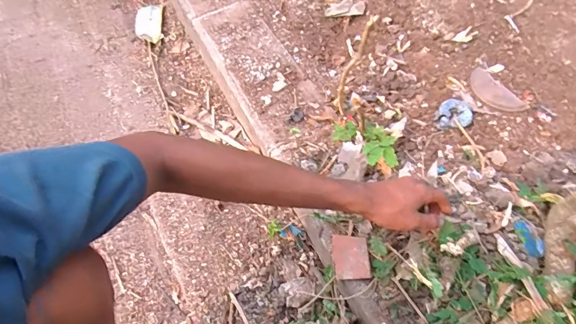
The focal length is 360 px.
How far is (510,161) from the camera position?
1.983 feet

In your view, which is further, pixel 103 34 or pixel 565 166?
pixel 103 34

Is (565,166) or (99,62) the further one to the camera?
(99,62)

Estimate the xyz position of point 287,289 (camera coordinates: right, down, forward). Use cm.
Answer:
(-0.1, 21.7, 62.2)

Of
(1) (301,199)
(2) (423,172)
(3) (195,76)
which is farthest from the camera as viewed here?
(3) (195,76)

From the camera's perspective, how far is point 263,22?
0.84 m

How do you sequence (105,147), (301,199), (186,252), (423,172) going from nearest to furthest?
(105,147) < (301,199) < (423,172) < (186,252)

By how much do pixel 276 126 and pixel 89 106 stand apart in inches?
20.68

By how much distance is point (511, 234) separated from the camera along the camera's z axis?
1.702ft

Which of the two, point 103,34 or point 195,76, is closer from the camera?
point 195,76

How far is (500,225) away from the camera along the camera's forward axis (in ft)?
1.72

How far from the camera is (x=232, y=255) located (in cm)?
66.5

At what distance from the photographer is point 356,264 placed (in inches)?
20.79

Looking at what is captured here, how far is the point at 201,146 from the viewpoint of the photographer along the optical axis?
1.213 ft

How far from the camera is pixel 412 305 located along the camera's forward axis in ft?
1.65

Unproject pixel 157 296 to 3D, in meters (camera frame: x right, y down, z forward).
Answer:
(-0.230, 0.236, 0.639)

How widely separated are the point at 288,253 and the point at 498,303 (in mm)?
336

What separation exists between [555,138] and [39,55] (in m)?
1.25

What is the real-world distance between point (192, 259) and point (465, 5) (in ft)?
2.66

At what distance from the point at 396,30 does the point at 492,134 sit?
326mm

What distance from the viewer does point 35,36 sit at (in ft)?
3.49

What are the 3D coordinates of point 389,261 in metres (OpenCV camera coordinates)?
(0.145, 0.143, 0.521)

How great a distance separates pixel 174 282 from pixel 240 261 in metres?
0.12
